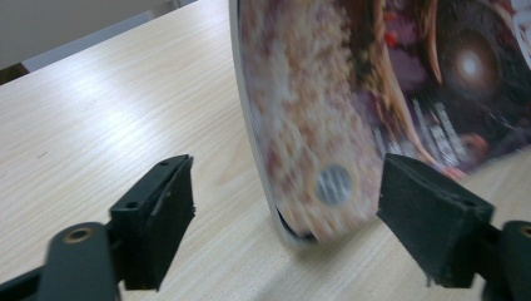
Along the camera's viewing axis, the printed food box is 6.0 in out.
